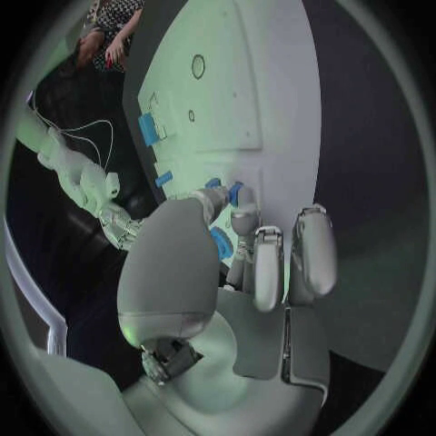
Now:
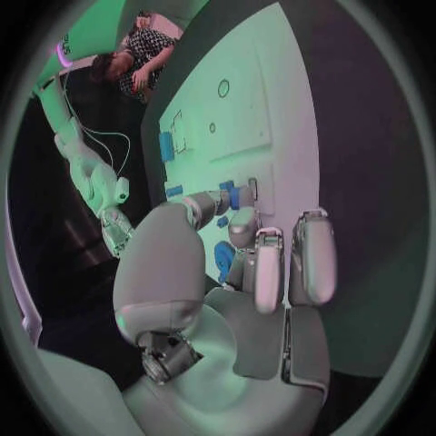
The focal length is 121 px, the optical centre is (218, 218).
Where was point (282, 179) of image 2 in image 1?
[272, 186]
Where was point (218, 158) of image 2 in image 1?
[202, 151]
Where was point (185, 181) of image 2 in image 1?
[173, 168]
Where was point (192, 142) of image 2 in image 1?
[173, 128]
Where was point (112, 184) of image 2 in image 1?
[102, 184]
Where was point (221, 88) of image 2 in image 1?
[195, 66]
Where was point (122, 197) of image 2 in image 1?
[114, 192]
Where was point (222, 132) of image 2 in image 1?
[203, 122]
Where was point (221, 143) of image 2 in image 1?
[203, 135]
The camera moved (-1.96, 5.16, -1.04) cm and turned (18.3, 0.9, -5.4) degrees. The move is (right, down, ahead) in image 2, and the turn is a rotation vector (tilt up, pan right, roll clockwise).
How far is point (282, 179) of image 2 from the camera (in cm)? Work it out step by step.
In image 1: (272, 186)
Lens distortion: too large to triangulate
Estimated depth ≈ 12.5 cm
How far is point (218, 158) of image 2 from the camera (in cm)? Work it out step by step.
In image 1: (202, 151)
Lens distortion: too large to triangulate
Estimated depth ≈ 17.8 cm
